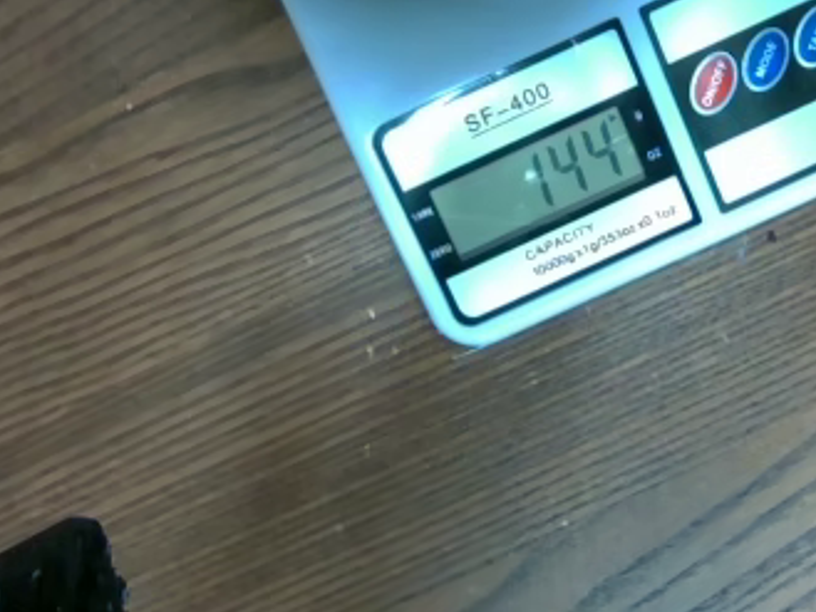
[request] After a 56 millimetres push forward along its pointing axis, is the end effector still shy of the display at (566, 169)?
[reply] yes
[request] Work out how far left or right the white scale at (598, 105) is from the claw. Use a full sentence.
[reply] In the left-right direction, the white scale is displaced from the claw by 22 millimetres right.
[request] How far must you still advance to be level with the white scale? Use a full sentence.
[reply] The fingertips would draw even with the white scale after a forward move of 131 millimetres.
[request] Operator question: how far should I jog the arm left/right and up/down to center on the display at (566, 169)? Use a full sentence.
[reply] The in-plane displacement between the gripper axis and the display at (566, 169) amounts to 14 millimetres right and 8 millimetres up.
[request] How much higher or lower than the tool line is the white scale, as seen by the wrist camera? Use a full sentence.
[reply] In the tool frame, the up-or-down offset from the tool line to the white scale is 23 millimetres up.
